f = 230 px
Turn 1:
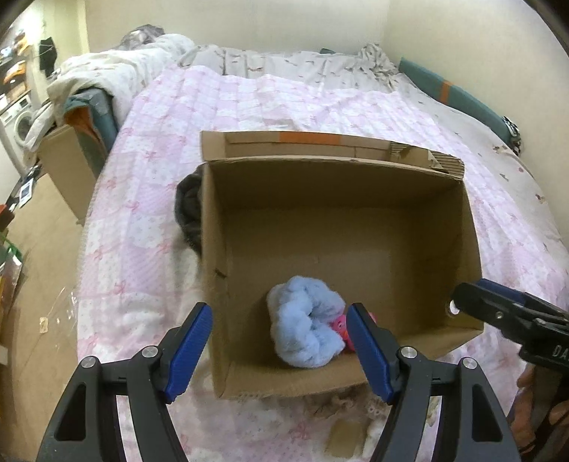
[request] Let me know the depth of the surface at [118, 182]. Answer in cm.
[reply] 31.7 cm or so.
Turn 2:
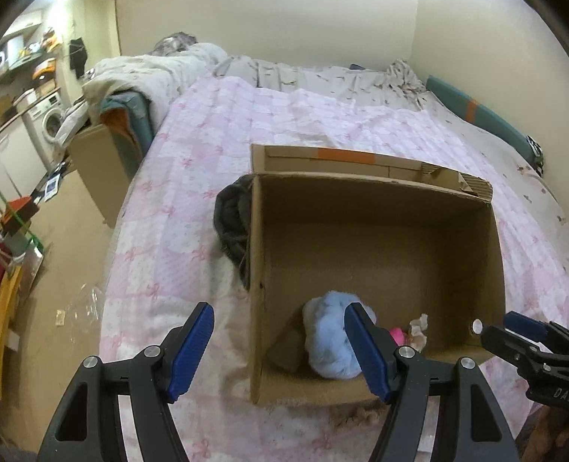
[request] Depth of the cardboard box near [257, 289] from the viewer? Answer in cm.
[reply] The camera is 17.2 cm from the cardboard box near [257, 289].
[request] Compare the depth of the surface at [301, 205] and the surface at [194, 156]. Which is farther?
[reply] The surface at [194, 156] lies farther out.
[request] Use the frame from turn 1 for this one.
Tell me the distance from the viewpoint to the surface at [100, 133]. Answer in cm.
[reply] I'd estimate 31.5 cm.
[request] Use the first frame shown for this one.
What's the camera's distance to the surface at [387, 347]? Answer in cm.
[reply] The camera is 7.4 cm from the surface at [387, 347].
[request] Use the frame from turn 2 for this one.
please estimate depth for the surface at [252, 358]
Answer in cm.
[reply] Close to 14.2 cm.
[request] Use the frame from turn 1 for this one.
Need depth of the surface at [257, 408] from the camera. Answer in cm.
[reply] Somewhere near 17.8 cm.
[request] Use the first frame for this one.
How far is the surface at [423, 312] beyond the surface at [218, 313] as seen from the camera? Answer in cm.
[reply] I'd say 8.4 cm.
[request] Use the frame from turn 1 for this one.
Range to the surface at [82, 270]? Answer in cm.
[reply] 25.1 cm, roughly.
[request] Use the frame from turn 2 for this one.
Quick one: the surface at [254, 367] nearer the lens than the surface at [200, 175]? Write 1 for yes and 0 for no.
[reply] 1
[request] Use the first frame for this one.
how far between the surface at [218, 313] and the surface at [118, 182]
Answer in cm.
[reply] Just about 31.1 cm.
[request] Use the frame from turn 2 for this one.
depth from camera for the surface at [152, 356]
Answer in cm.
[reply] It's about 6.4 cm away.
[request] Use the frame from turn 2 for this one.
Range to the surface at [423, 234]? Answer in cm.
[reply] That's 28.7 cm.
